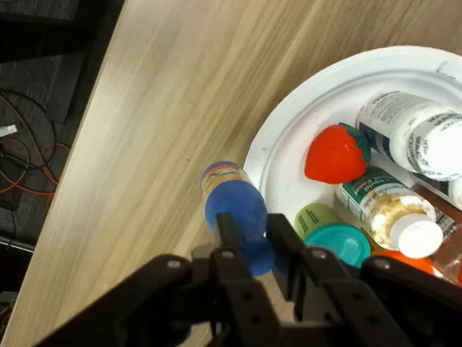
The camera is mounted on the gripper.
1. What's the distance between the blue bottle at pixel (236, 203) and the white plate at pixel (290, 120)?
around 12.7 cm
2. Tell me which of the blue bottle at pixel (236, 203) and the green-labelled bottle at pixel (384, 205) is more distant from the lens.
the green-labelled bottle
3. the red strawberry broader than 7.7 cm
no
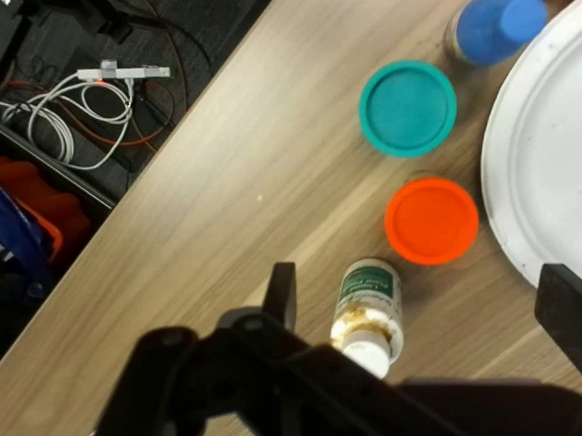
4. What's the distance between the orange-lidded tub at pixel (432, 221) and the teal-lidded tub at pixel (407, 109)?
around 6.5 cm
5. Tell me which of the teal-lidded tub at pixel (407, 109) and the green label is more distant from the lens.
the green label
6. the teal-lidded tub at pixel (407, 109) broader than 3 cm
yes
